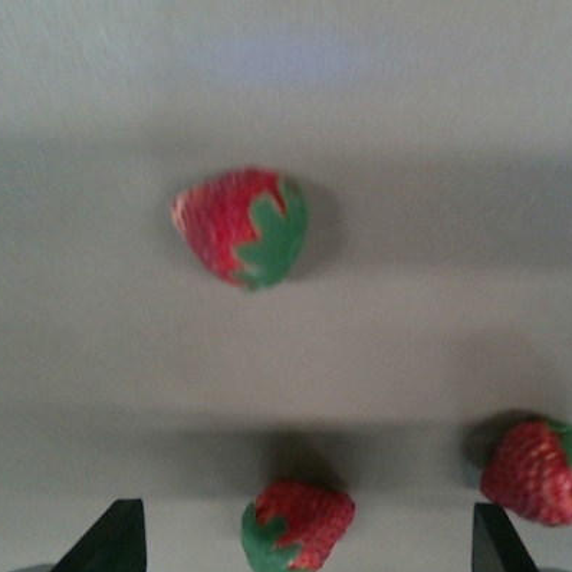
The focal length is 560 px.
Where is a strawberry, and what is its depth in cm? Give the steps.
Position in the image: (295, 522)
Opposite edges: (254, 502), (328, 553)
Apparent span = √((328 - 254)² + (553 - 502)²) = 90 px
Physical span ≈ 2.8 cm
Depth = focal length · physical span / apparent span = 560 · 2.8 / 90 = 17.4 cm
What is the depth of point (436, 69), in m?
0.142
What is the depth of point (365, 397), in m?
0.177
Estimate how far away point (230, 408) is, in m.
0.178
